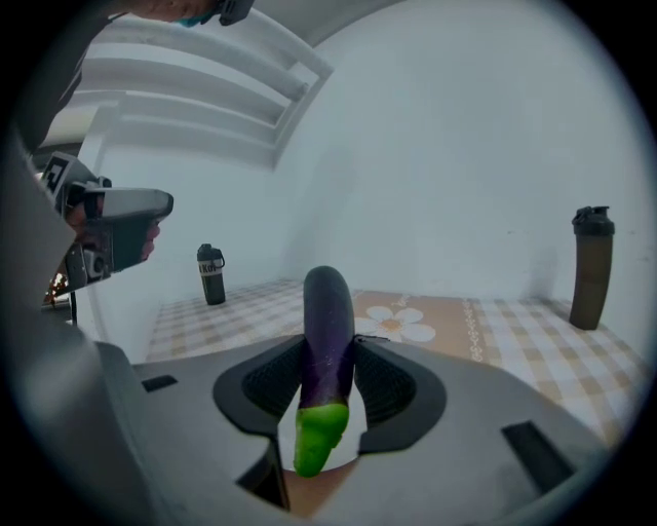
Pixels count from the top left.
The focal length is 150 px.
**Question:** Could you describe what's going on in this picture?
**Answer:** A wide-angle view looks past a grey and black gripper, with a purple eggplant with a bright green end between its jaws. Behind it is a surface covered with a checkered and floral cloth, with a dark bottle standing on each side against a pale wall. At the left, part of a person and a grey handheld device can be seen.

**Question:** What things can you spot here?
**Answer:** Eggplant, two bottles, checkered cloth, gripper, handheld device

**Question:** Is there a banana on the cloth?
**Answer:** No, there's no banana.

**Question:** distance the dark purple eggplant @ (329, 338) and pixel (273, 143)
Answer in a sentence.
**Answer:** The dark purple eggplant @ (329, 338) and pixel (273, 143) sit about 120.2 cm from each other.

